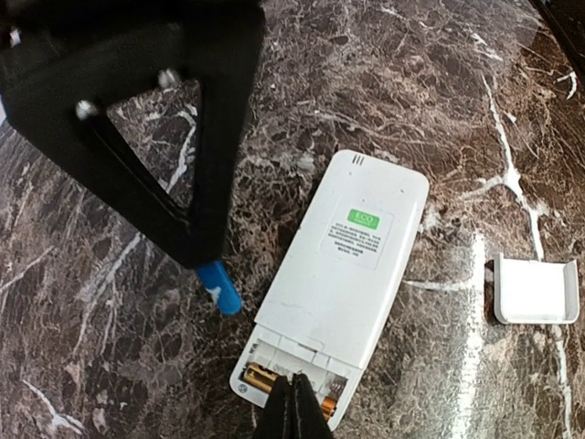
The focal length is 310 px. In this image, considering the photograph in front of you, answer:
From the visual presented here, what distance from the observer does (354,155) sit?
0.538ft

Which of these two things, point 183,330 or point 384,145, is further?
point 384,145

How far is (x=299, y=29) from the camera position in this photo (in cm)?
25.3

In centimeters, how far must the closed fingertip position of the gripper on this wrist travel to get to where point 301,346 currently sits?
3.8

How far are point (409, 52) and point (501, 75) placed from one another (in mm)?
81

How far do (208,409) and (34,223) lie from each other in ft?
0.699

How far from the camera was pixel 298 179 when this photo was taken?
18.3 cm

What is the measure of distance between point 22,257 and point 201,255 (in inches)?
8.47

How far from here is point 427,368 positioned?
128 mm

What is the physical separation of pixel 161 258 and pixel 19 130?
5.18 inches

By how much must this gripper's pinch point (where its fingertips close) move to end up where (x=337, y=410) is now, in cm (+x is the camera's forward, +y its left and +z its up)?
(2.4, -2.0, -2.7)

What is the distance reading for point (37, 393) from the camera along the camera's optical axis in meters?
0.147

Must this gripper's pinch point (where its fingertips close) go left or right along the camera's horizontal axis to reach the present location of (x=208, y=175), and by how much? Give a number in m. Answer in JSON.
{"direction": "left", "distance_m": 0.024}

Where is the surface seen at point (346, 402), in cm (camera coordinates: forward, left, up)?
(12.1, -2.8, -8.1)

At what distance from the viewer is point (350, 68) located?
21.9 cm

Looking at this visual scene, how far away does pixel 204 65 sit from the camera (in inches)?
2.52

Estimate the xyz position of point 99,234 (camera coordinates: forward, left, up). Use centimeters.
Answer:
(19.2, 12.9, -1.0)

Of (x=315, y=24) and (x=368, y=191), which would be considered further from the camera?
(x=315, y=24)

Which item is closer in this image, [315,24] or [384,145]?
[384,145]

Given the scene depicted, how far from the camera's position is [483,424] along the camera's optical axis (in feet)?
0.359

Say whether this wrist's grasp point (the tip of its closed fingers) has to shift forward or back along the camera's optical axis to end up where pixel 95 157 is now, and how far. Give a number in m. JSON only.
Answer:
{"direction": "back", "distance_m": 0.025}

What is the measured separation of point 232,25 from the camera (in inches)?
2.35

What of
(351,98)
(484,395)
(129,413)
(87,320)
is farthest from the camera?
(351,98)

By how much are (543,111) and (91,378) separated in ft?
1.212

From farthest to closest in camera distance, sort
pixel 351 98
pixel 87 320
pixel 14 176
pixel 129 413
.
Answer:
pixel 14 176, pixel 351 98, pixel 87 320, pixel 129 413

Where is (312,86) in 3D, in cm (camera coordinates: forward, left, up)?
(21.6, -2.0, 9.9)

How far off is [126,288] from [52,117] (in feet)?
0.458
